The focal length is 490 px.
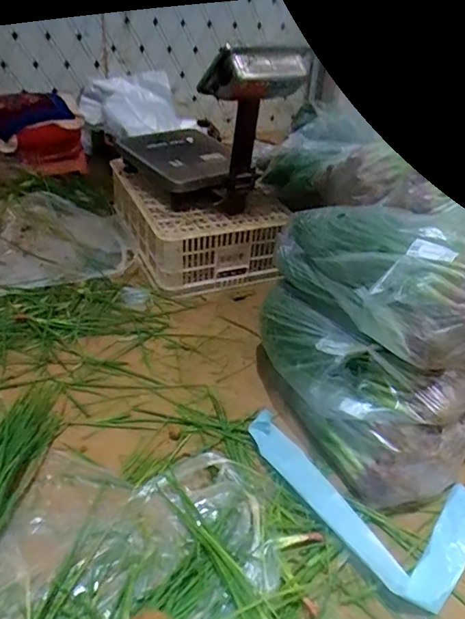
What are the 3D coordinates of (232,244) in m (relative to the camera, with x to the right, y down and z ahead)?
(-0.001, -0.166, 1.272)

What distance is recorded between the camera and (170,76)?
1951mm

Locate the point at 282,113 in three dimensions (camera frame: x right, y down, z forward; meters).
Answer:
(0.223, -0.883, 2.225)

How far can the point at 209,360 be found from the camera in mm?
1097

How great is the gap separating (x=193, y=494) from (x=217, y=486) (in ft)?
0.131

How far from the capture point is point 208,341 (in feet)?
3.777

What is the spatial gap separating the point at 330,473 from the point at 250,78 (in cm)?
81.1

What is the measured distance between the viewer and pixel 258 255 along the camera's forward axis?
51.95 inches

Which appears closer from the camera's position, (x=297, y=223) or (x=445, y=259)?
(x=445, y=259)

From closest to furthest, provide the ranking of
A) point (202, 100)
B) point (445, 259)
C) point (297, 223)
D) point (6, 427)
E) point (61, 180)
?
1. point (445, 259)
2. point (6, 427)
3. point (297, 223)
4. point (61, 180)
5. point (202, 100)

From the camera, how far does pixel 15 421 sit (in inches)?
35.39

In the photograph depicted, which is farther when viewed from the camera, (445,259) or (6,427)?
(6,427)

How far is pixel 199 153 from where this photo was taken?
147.6 cm

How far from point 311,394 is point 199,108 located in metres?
1.580

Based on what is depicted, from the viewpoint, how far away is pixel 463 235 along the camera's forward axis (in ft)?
2.590

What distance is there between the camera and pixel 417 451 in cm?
79.2

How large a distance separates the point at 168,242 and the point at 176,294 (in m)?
0.150

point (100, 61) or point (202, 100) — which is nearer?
point (100, 61)

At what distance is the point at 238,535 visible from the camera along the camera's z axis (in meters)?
0.749

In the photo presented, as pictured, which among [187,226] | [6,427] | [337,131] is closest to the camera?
[6,427]

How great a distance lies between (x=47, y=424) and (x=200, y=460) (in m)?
0.297

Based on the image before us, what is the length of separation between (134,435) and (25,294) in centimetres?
51.5

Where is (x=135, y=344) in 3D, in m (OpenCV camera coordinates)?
(-0.219, 0.078, 1.116)
